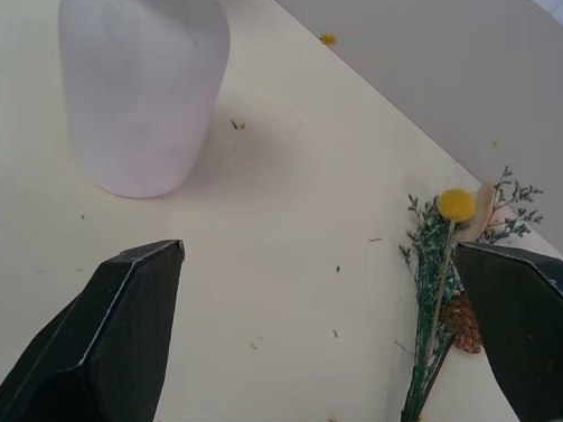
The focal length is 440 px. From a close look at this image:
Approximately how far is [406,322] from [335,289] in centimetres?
5.7

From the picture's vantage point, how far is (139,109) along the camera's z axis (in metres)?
0.203

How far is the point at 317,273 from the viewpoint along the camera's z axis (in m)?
0.299

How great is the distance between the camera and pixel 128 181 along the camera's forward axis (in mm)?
253

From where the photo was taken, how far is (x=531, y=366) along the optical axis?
0.247ft

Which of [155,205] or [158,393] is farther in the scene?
[155,205]

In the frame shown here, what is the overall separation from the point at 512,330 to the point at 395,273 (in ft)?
0.814

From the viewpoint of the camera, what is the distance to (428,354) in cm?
29.7

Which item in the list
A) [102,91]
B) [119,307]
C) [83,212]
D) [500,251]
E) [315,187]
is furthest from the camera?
[315,187]

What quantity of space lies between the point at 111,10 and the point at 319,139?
8.58 inches

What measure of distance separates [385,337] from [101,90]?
0.225 meters

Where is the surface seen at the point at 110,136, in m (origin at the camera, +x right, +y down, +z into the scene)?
(-0.086, -0.038, 0.222)

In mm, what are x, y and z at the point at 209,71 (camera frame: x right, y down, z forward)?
(-34, -67, 210)

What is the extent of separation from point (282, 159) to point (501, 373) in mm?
270

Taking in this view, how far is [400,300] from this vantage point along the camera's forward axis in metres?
0.312

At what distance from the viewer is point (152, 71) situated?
7.47 inches

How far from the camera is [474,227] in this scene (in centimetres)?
35.8

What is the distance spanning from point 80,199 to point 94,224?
0.018 m

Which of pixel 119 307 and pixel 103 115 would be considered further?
pixel 103 115

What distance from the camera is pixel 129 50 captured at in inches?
7.24

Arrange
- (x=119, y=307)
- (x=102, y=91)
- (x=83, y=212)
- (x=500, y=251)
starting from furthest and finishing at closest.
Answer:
(x=83, y=212), (x=102, y=91), (x=500, y=251), (x=119, y=307)

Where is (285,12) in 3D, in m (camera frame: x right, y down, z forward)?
(0.005, -0.208, 0.460)

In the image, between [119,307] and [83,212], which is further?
[83,212]
